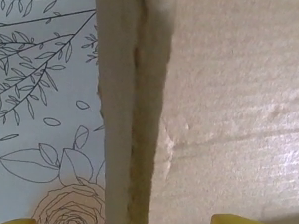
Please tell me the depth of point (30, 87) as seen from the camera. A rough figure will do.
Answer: The depth is 6 inches.
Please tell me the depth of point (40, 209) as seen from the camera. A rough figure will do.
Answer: The depth is 6 inches.
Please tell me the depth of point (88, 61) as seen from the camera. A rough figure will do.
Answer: The depth is 7 inches.
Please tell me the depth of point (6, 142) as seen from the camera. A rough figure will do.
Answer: The depth is 6 inches.
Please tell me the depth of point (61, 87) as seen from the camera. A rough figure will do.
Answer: The depth is 7 inches.
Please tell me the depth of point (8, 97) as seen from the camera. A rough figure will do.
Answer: The depth is 6 inches.
